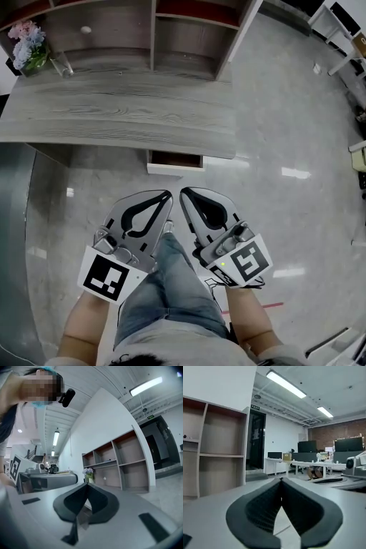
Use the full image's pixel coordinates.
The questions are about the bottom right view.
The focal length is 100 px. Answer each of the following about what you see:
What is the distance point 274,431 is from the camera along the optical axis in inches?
162.22

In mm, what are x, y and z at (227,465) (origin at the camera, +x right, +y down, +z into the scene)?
(-321, 61, 639)

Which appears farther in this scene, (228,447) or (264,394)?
(264,394)

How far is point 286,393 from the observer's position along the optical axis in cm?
257.9

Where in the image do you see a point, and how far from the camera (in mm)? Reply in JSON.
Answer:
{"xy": [280, 481], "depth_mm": 110}

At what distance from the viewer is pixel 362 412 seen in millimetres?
3130

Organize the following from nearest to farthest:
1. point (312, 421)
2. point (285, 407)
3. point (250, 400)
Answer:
1. point (250, 400)
2. point (285, 407)
3. point (312, 421)

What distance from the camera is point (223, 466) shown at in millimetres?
623

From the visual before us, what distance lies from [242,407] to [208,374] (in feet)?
1.25

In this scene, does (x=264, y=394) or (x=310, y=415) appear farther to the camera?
(x=310, y=415)

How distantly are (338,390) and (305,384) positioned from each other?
1.15 metres

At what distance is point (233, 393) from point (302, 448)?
2439 millimetres

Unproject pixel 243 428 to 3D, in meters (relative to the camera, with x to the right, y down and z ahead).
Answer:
(-0.213, -0.186, 0.610)

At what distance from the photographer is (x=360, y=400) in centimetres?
239.0

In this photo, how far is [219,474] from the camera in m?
0.61

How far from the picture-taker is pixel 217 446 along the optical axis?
1.932 ft

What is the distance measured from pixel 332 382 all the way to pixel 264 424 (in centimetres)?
291.4

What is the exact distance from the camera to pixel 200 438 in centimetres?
41.7
